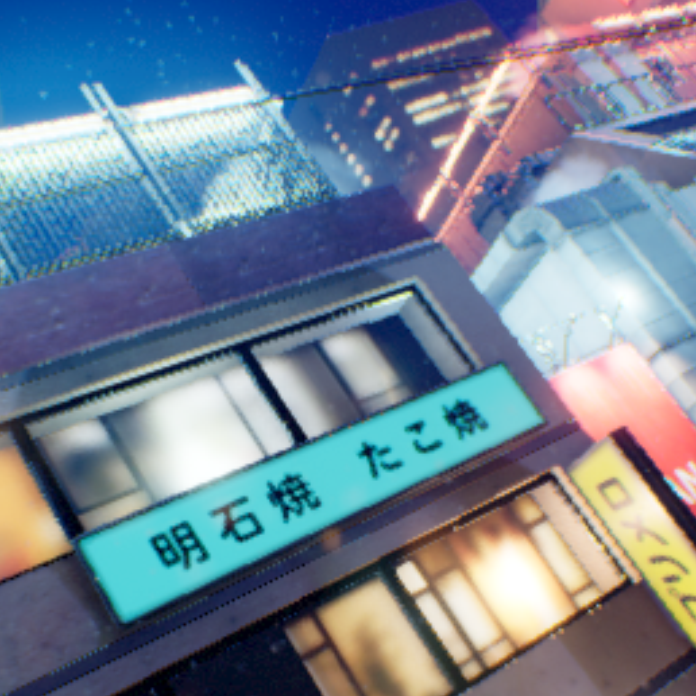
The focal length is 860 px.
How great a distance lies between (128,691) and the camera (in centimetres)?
724

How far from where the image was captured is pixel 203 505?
845cm

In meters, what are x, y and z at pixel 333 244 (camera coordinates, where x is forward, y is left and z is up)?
(11.39, 0.22, 1.19)

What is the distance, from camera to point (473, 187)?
30612 millimetres

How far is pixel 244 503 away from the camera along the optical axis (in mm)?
8628

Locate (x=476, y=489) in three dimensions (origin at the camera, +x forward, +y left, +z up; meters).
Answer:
(9.86, -1.45, -1.67)

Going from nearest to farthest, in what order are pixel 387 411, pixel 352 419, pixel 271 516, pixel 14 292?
1. pixel 271 516
2. pixel 14 292
3. pixel 387 411
4. pixel 352 419

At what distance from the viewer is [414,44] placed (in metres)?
78.1

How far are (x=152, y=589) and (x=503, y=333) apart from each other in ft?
19.3

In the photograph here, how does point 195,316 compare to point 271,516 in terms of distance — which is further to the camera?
point 195,316

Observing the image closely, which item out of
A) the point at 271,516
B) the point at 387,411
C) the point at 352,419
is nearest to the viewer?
the point at 271,516

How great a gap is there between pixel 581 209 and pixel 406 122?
6289 cm

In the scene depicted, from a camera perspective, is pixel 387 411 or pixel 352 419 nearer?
pixel 387 411

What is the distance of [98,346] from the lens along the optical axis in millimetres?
9353

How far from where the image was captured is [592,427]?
526 inches

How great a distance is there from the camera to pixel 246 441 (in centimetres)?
994

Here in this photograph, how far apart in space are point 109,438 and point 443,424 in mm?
3822

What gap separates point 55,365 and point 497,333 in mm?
5573

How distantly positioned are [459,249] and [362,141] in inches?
1909

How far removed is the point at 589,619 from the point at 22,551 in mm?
6099

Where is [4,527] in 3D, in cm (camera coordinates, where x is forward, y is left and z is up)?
(830, 348, -181)

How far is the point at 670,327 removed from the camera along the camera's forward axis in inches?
591

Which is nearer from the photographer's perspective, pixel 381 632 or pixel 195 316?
pixel 381 632
